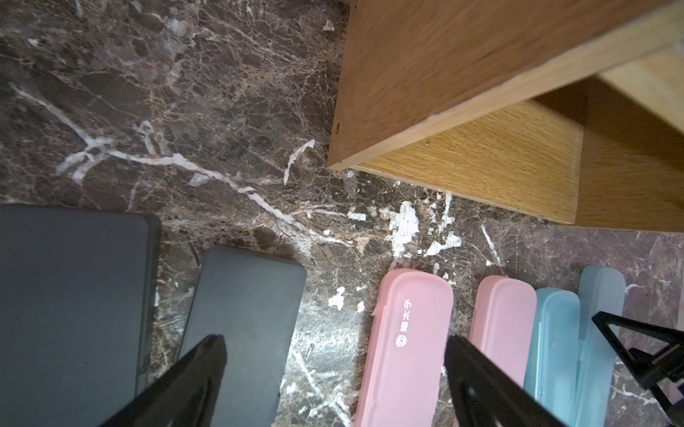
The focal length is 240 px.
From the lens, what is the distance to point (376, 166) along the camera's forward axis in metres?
0.19

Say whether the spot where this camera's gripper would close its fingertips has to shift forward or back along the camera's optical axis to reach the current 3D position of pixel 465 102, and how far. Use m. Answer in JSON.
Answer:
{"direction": "back", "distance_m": 0.021}

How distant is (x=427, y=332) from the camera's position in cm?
21.7

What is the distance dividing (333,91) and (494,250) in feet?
0.78

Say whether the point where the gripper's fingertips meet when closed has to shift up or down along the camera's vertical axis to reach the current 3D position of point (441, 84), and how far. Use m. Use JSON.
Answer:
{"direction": "up", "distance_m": 0.093}

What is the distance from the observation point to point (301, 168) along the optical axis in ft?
0.63

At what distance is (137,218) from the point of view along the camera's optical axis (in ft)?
0.45

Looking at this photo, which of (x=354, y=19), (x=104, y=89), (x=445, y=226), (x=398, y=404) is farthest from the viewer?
(x=445, y=226)

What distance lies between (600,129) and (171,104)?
433mm

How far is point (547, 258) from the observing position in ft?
1.00

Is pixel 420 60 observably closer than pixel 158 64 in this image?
Yes

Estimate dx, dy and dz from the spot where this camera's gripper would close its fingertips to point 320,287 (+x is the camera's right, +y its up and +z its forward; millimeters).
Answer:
(-12, -9, 106)

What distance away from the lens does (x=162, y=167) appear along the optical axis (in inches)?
6.34

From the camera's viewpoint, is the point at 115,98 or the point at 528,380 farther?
the point at 528,380

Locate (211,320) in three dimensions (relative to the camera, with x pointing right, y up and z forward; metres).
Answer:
(-0.077, -0.063, 0.149)

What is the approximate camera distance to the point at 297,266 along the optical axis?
0.552 ft

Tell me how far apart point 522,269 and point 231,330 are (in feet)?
1.06

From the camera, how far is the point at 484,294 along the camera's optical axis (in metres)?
0.26

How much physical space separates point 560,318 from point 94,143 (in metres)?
0.47

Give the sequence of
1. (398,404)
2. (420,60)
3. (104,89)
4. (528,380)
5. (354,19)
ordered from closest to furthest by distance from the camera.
(420,60) → (104,89) → (354,19) → (398,404) → (528,380)

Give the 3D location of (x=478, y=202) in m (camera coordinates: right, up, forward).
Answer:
(0.158, 0.010, 0.262)

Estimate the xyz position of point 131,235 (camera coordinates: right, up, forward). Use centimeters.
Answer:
(-11.4, -1.2, 13.5)

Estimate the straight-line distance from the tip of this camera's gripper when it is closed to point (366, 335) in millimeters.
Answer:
137

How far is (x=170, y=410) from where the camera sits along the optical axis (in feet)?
0.22

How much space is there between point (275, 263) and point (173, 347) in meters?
0.09

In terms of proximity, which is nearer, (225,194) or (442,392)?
(225,194)

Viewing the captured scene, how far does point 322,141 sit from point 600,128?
328 millimetres
